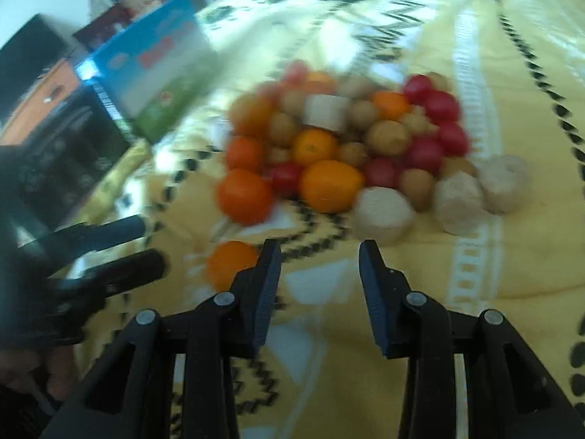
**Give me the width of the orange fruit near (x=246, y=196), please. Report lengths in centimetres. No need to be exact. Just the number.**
4

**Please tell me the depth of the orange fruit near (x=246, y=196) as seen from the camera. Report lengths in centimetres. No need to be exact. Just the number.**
17

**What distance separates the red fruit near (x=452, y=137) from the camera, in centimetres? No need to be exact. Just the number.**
16

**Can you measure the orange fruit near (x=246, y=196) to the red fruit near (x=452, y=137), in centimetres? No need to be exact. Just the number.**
15

